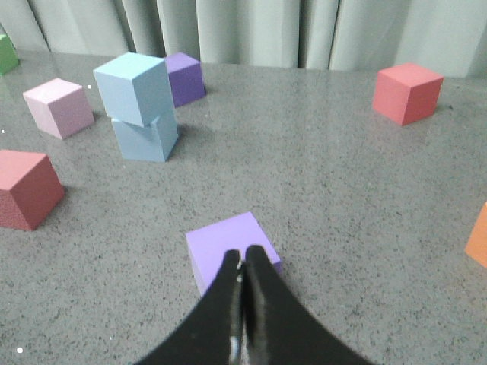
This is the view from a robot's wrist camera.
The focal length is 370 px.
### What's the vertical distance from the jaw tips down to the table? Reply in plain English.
The tips are 197 mm up.

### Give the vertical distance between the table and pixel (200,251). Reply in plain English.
Its height is 61 mm.

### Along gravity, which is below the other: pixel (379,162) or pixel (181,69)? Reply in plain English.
It's pixel (379,162).

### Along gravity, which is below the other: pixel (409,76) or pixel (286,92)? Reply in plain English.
Pixel (286,92) is lower.

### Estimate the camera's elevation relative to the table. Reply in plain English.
The camera is at 295 mm.

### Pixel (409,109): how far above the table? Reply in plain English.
Its height is 25 mm.

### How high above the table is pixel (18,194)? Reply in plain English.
It's 47 mm up.

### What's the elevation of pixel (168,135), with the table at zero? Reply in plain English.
It's 24 mm up.

